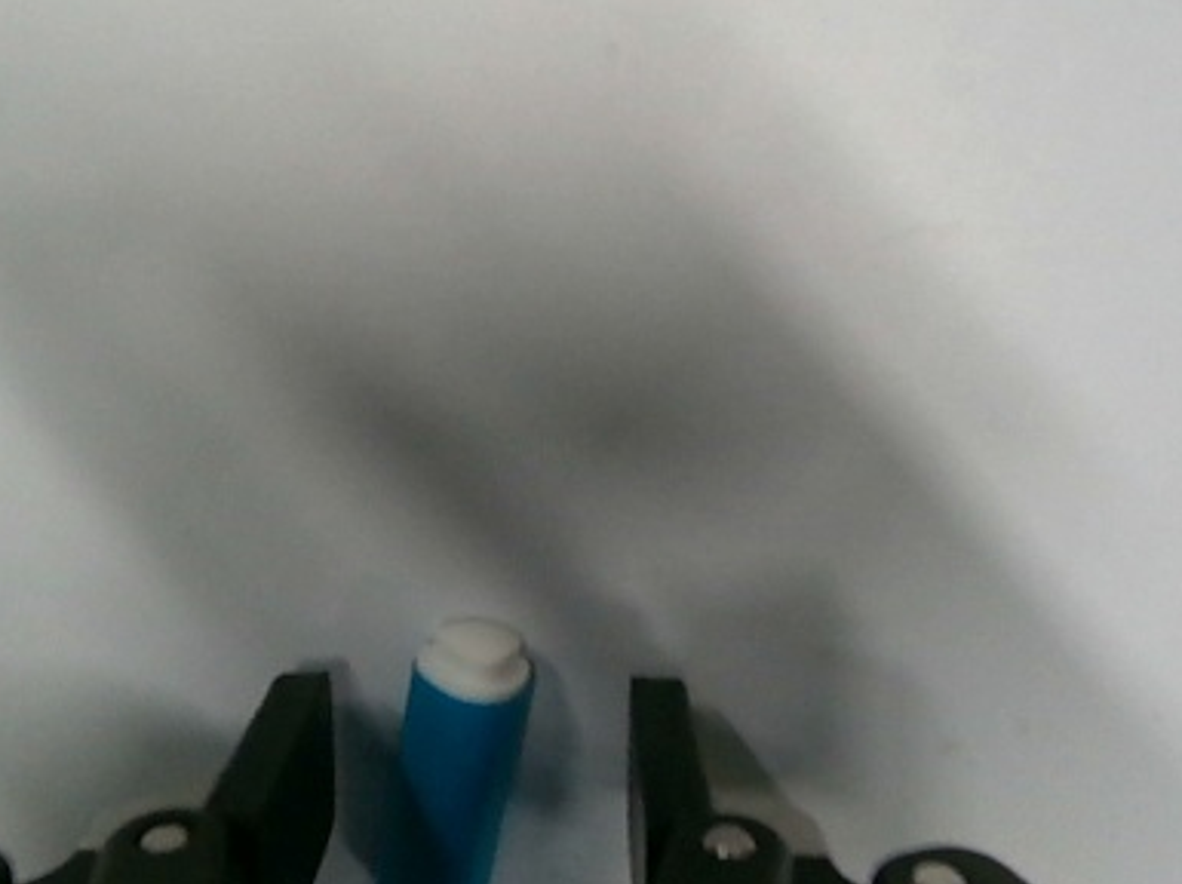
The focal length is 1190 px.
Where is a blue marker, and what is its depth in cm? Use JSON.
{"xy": [468, 713], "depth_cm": 15.1}
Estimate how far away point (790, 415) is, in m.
0.159
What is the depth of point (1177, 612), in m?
0.160
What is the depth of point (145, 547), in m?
0.165
